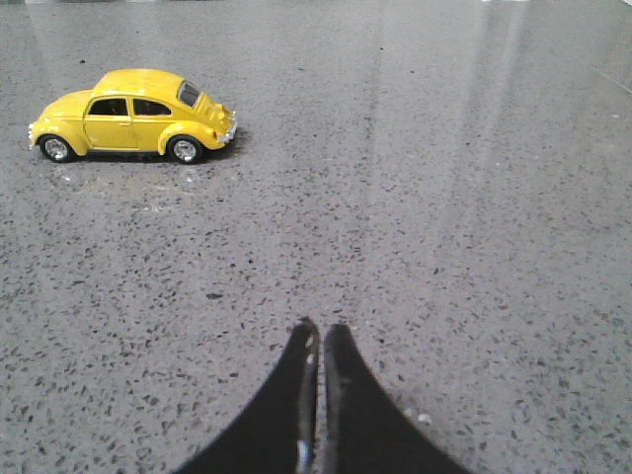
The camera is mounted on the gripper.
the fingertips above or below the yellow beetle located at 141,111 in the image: below
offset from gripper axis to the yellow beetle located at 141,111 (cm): left 9 and up 4
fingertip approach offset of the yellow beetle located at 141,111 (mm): 164
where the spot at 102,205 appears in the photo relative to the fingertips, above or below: above
